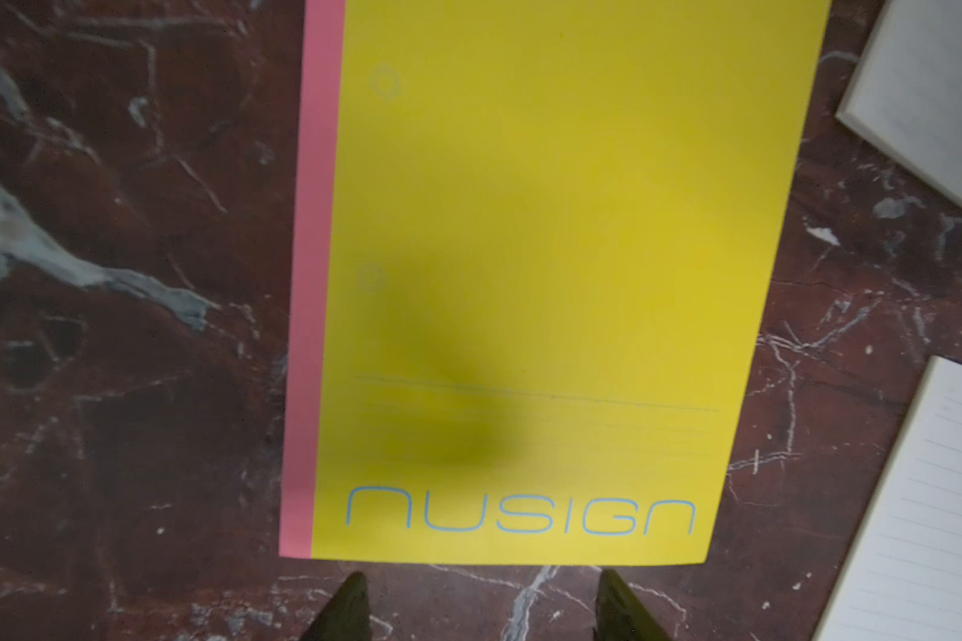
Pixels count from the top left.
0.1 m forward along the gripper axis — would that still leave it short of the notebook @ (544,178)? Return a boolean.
false
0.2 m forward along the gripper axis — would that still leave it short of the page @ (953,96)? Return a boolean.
false
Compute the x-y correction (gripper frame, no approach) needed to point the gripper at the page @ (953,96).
The sideways and vertical offset from the gripper's axis to the page @ (953,96) is 0.162 m to the right and 0.101 m up.
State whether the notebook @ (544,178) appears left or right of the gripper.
Hmm, right.
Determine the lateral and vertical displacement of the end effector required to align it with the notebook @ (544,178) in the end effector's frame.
The gripper should go 0.019 m to the right and 0.078 m up.
